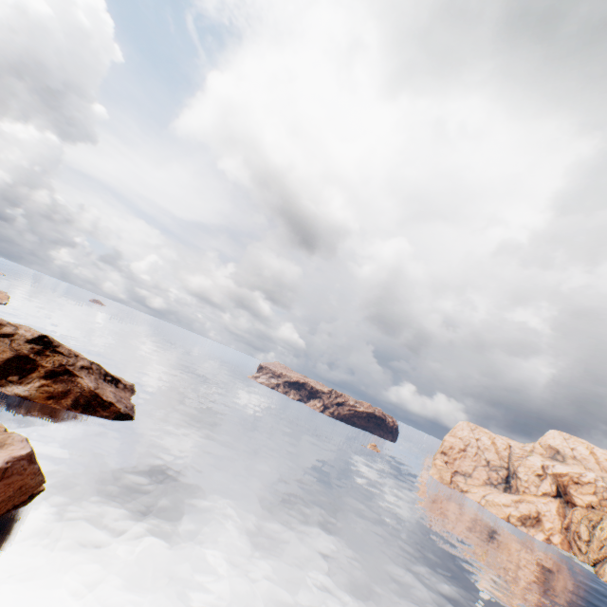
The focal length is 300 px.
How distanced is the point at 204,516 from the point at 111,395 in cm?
3208

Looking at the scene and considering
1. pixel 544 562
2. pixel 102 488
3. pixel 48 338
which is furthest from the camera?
pixel 544 562

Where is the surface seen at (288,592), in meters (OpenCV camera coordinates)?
(-1.59, 31.28, 32.88)

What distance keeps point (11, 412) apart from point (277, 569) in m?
43.6

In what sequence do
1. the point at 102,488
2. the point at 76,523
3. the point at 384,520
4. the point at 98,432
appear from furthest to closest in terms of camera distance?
1. the point at 384,520
2. the point at 98,432
3. the point at 102,488
4. the point at 76,523

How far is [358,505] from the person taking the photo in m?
64.9

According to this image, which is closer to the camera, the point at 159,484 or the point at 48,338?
the point at 159,484

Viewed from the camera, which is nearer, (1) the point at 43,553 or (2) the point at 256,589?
(1) the point at 43,553

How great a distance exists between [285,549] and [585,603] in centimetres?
7325

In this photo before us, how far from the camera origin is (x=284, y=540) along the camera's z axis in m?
41.8

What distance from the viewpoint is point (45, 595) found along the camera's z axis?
22.7 m

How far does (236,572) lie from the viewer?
1283 inches

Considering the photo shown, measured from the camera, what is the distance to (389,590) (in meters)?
40.6

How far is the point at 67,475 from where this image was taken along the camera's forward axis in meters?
36.4

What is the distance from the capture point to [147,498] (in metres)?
38.4

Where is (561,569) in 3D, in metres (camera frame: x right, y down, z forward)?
(67.24, 69.47, 79.25)

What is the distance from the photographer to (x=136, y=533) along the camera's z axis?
32062 mm

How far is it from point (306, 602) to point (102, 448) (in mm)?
34571

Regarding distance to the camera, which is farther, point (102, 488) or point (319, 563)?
point (319, 563)

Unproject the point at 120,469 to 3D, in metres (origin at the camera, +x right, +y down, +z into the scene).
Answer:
(-25.32, 22.95, 42.09)

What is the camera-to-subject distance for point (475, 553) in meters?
65.8

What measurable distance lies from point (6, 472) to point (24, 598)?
884 cm

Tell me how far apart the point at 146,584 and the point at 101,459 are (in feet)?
70.1
